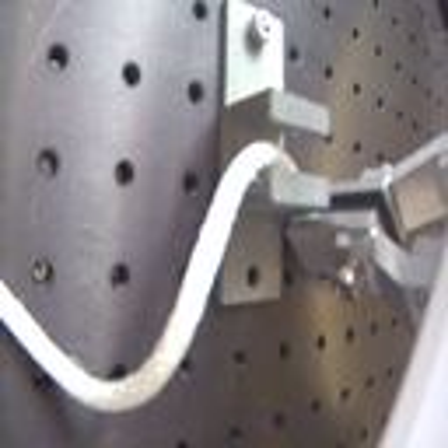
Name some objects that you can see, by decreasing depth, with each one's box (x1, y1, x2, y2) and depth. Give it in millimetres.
1. silver metal screw: [248, 10, 273, 46], 135 mm
2. gray metal bracket: [220, 0, 329, 304], 119 mm
3. white rope: [0, 144, 294, 413], 92 mm

